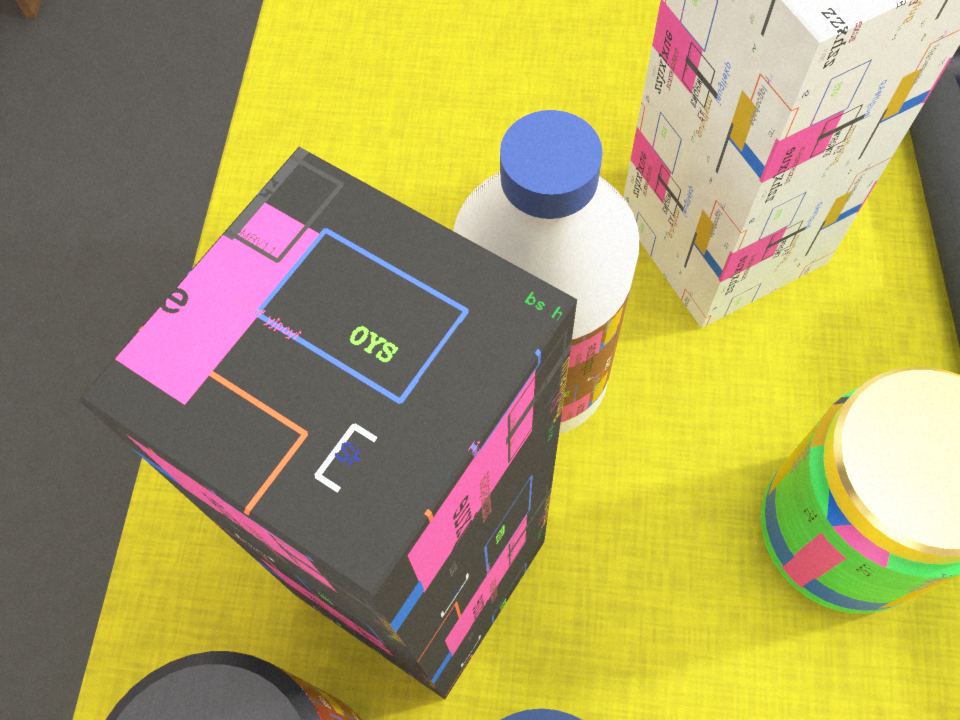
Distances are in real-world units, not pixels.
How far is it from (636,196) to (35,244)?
1.111 m

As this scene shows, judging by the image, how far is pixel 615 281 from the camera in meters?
0.314

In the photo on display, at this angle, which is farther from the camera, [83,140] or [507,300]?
[83,140]

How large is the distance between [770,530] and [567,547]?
0.081 m

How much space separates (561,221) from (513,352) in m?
0.107

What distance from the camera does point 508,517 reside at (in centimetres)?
27.2

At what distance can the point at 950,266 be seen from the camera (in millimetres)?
424

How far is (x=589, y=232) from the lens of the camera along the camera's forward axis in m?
0.299

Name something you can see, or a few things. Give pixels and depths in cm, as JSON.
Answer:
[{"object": "box", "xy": [358, 410], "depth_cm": 19.0}]

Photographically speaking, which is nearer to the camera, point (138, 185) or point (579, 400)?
point (579, 400)

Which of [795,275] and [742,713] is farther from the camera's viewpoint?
[795,275]

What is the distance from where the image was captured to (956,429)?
311mm

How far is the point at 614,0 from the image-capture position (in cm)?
51.5

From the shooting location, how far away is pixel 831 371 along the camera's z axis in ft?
1.390

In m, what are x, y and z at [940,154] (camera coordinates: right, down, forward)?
(0.211, -0.094, 0.441)

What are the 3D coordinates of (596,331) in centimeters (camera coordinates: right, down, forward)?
(4.0, -1.0, 33.1)

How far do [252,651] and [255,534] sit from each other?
186mm

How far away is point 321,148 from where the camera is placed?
18.93 inches
